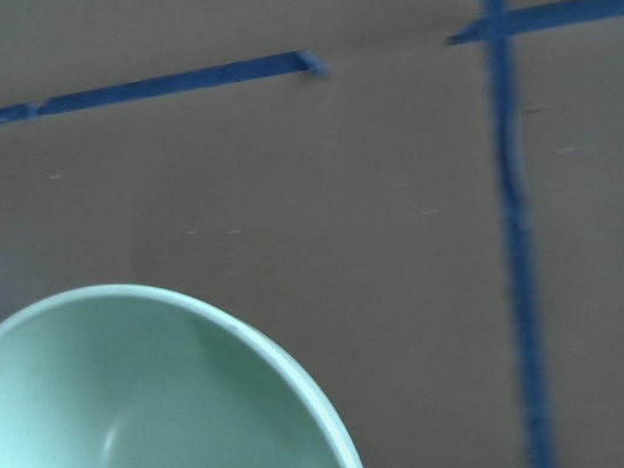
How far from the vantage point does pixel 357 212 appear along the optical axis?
253mm

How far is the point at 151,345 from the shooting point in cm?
19.0

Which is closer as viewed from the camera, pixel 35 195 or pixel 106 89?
pixel 106 89

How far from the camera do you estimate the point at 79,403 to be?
19.7cm

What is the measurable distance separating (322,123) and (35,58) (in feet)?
0.63

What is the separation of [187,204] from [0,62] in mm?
164

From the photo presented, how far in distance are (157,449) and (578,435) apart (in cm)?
16.4

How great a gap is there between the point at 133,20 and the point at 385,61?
14.6cm

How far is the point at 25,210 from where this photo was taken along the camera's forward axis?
13.20 inches

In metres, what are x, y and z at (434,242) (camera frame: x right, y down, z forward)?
(0.054, 0.004, 0.241)

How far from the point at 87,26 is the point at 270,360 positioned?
23.7 cm

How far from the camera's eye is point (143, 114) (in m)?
0.30

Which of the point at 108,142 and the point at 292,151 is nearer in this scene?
the point at 292,151

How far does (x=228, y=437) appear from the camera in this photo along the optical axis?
194mm

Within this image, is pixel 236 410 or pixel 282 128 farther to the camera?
pixel 282 128

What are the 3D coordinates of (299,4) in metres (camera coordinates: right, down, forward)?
(-0.006, -0.110, 0.261)

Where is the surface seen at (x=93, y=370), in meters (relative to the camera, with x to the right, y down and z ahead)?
(-0.076, 0.048, 0.193)

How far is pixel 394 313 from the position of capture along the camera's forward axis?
0.25 m

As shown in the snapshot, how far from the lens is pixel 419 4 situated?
0.24m

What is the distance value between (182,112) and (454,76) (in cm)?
14.0

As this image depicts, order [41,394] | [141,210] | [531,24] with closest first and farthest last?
[41,394], [531,24], [141,210]

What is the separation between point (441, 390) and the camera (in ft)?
0.79

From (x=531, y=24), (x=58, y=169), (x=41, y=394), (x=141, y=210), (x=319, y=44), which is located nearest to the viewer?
(x=41, y=394)
